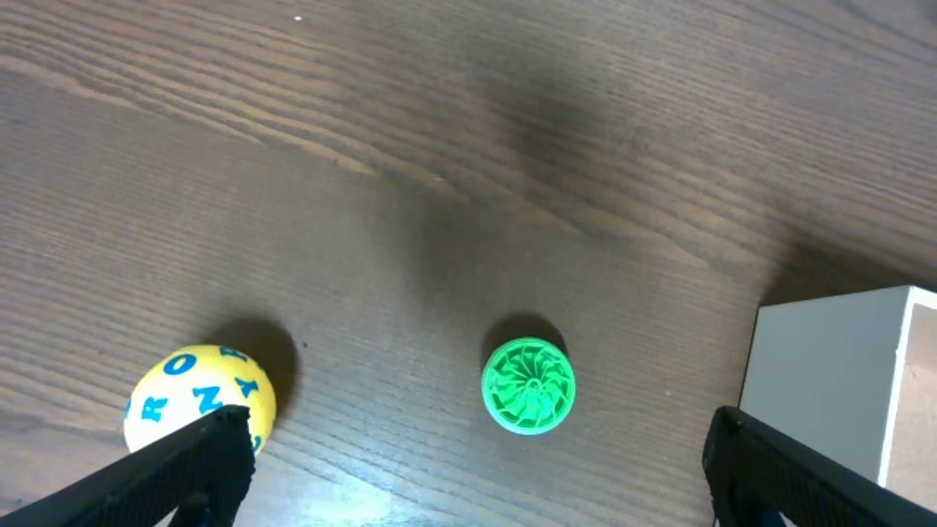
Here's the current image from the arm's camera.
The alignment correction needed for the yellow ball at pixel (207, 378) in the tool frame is 12.2 cm to the left and 7.2 cm down.
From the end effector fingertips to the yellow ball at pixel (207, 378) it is 17.5 cm.
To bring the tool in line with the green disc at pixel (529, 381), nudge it right.
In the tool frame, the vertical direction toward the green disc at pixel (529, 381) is down.
